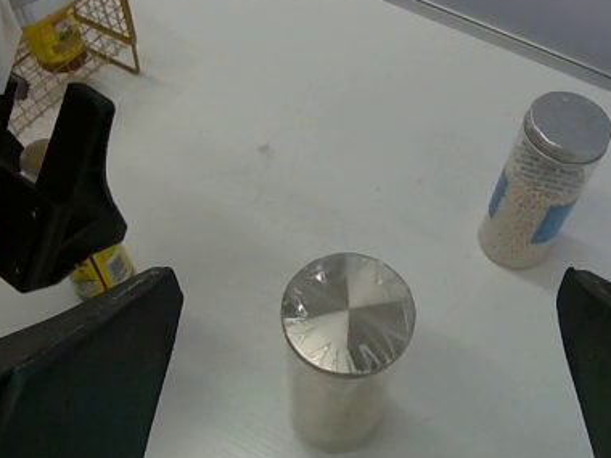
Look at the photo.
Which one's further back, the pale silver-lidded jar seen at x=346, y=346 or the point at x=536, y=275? I'd go with the point at x=536, y=275.
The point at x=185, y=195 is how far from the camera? I'd estimate 0.547m.
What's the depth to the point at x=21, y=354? 0.096m or so.
